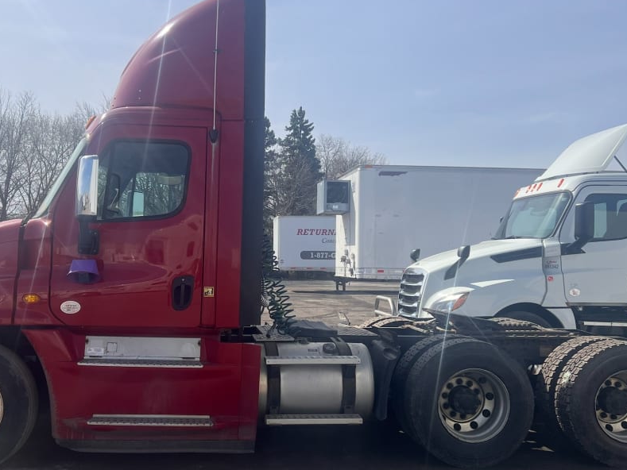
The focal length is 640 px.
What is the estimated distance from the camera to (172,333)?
510cm

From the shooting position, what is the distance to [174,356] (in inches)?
199

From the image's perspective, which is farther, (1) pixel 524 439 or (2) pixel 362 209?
(2) pixel 362 209

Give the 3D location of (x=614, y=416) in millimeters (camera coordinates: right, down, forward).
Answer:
(2647, 1606, 5947)

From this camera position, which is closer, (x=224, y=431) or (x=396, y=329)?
(x=224, y=431)

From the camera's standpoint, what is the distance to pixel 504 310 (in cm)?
847

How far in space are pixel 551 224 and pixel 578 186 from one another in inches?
24.3

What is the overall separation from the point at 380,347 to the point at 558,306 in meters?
3.68

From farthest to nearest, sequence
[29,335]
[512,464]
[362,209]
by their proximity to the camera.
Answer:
[362,209]
[512,464]
[29,335]

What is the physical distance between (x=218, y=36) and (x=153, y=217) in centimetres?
162

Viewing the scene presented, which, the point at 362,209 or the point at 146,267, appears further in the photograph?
the point at 362,209

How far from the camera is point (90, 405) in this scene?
4897 mm

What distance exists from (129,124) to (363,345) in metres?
2.86

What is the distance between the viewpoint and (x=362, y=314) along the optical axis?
57.9 ft

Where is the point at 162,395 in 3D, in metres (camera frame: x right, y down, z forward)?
(-1.19, 1.27, 4.99)

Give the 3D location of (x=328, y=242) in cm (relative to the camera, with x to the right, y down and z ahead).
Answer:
(69, 36, 3101)

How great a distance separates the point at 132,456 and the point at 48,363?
1.34 m

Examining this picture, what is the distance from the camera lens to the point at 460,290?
27.7ft

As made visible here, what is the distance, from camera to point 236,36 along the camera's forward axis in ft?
17.5

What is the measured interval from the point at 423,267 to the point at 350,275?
12.5 metres

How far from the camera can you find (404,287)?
31.4ft

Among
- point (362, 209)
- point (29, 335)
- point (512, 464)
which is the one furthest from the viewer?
point (362, 209)

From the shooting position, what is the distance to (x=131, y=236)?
5.00 metres
